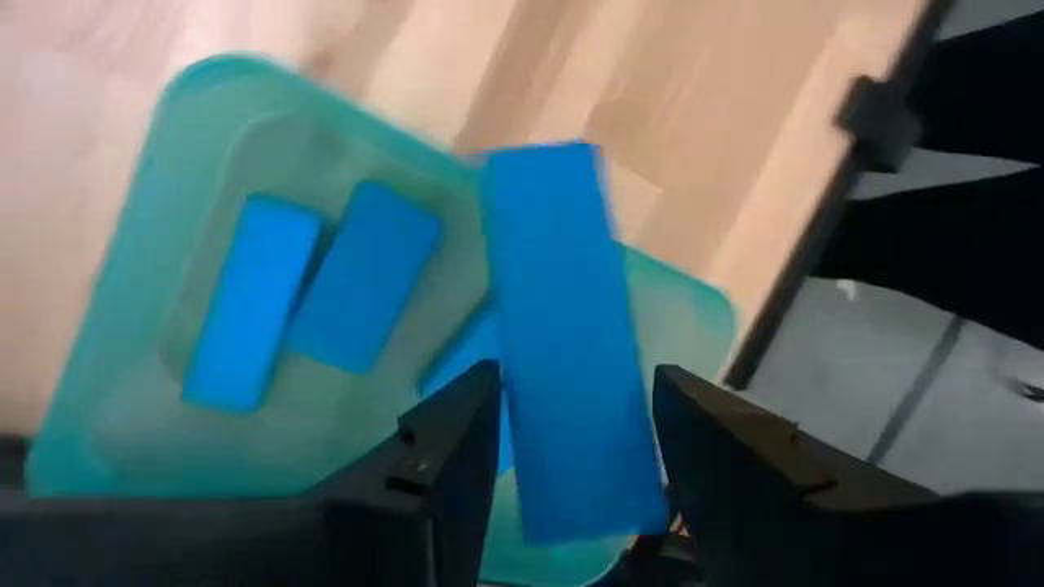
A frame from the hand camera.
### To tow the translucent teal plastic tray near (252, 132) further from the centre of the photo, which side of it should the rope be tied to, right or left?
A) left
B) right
A)

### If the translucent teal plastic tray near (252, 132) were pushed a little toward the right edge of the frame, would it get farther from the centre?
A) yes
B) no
B)

